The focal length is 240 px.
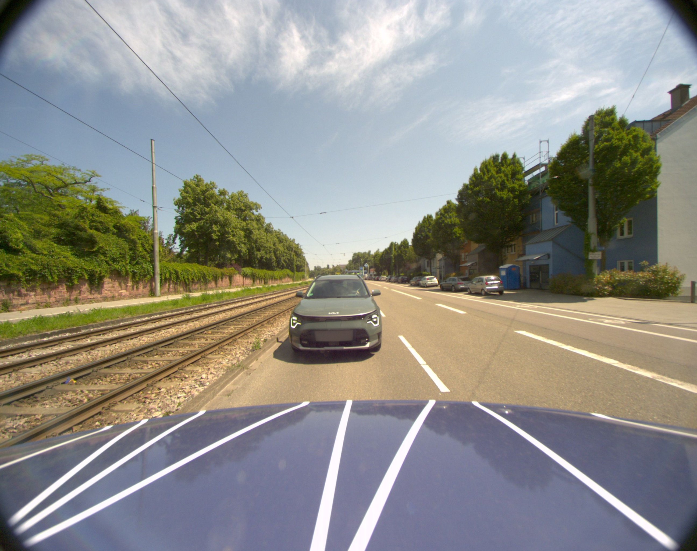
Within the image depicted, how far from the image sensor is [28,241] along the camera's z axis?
452 inches

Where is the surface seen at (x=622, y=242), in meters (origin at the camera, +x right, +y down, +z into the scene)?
(18.03, -2.39, 16.16)

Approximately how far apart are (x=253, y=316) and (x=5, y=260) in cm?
1035

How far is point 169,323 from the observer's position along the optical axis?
32.5 ft

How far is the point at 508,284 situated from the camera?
70.3 feet

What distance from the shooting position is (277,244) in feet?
185

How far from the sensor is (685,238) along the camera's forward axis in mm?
14310

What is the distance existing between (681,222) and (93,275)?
3387cm

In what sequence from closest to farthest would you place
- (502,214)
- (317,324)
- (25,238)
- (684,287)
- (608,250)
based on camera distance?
(317,324)
(25,238)
(684,287)
(608,250)
(502,214)

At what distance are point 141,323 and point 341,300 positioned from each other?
8.65 meters

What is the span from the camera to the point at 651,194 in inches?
512

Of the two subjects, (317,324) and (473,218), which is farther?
(473,218)

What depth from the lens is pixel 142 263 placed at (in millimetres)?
17636

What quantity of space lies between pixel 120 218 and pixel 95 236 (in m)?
3.07

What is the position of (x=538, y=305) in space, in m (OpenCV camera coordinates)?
(10.31, 1.50, 13.40)

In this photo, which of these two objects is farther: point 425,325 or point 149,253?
point 149,253

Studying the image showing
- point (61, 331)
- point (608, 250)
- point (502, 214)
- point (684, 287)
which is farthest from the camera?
point (502, 214)

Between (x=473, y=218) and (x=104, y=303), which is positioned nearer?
(x=104, y=303)

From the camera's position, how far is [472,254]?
3154 cm

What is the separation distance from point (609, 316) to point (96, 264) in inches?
989

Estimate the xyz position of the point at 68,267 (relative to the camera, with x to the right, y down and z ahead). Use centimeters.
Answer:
(-1432, -54, 1244)

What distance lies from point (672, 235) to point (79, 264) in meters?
33.5

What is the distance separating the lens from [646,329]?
723 cm
